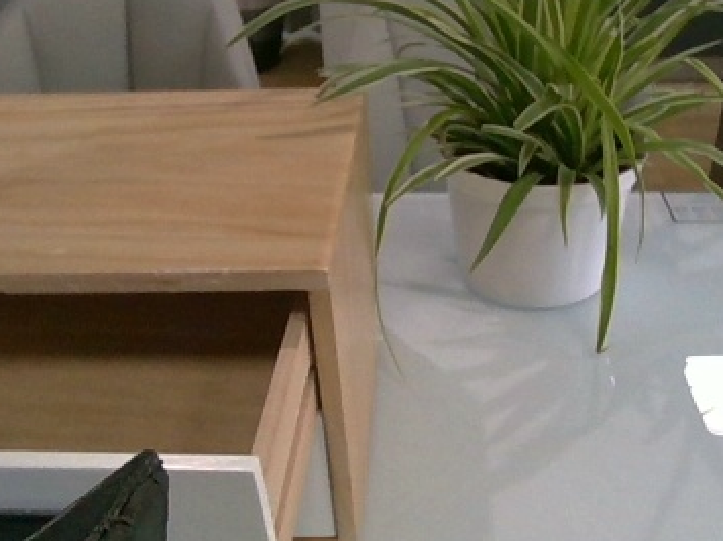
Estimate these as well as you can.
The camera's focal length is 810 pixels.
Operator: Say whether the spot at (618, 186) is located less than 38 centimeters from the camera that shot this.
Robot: no
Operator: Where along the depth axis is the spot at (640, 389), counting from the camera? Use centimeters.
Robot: Maybe 63.4 centimeters.
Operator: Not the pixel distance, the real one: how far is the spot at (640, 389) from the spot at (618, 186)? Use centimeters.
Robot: They're about 16.5 centimeters apart.
